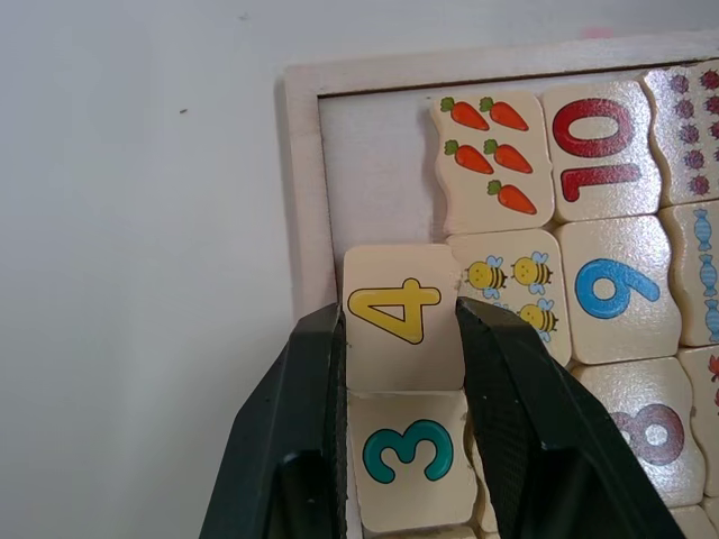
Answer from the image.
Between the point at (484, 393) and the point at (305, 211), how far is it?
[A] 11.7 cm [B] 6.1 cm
B
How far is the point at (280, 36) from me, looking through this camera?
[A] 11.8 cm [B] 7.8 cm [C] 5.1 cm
A
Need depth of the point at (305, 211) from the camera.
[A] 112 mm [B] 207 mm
A
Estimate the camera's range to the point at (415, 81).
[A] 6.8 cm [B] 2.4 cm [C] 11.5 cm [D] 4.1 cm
C
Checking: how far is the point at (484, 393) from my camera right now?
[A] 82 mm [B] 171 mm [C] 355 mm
A
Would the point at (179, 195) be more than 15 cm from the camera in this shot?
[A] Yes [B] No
B
